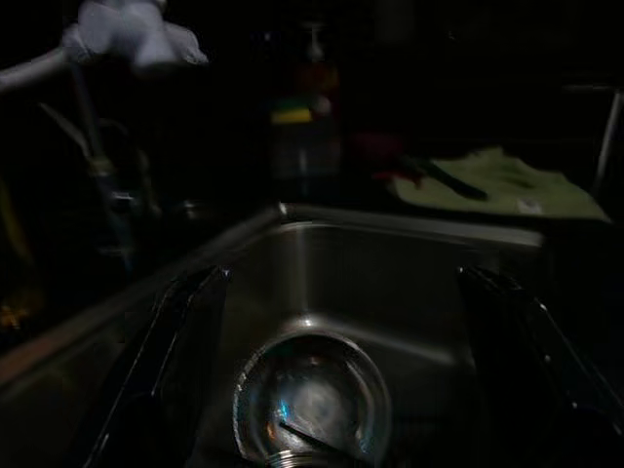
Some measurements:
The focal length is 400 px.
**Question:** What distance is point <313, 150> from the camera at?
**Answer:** approx. 71.4 centimeters

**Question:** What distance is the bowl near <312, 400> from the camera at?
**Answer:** approx. 44.8 centimeters

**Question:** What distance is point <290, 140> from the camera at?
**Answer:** approx. 70.4 centimeters

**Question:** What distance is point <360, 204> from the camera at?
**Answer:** approx. 59.7 centimeters

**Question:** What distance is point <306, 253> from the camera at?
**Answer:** approx. 58.6 centimeters

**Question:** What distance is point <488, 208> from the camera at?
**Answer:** approx. 52.1 centimeters

